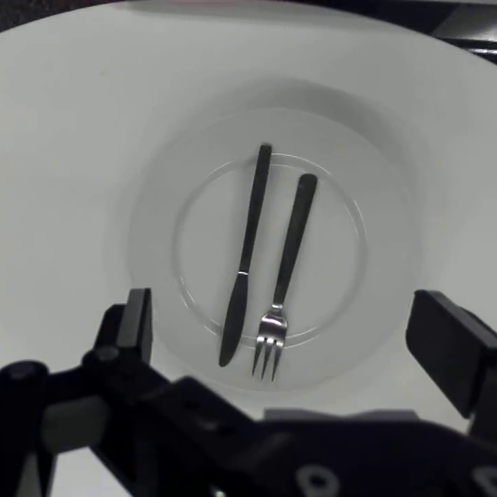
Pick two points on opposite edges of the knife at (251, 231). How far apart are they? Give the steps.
True size ≈ 20.6 cm
Opposite edges: (225, 365), (269, 144)
Size in pixels = √((269 − 225)² + (365 − 144)²) = 225 px
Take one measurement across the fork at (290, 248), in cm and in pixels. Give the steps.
True size ≈ 19.1 cm
Opposite edges: (262, 378), (306, 174)
Size in pixels = √((306 − 262)² + (378 − 174)²) = 209 px
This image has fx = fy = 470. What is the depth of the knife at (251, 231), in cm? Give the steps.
Distance = focal length × true size / size in pixels = 470 × 20.6 / 225 = 43.0 cm
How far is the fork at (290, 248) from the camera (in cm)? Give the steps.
Distance = focal length × true size / size in pixels = 470 × 19.1 / 209 = 43.0 cm
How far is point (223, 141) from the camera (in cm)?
42.3
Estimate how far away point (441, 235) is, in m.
0.413
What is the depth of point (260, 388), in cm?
44.1
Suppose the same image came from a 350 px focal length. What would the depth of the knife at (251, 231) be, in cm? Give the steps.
Distance = focal length × true size / size in pixels = 350 × 20.6 / 225 = 32.0 cm
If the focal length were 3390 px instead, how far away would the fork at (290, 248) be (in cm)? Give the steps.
Distance = focal length × true size / size in pixels = 3390 × 19.1 / 209 = 309.8 cm
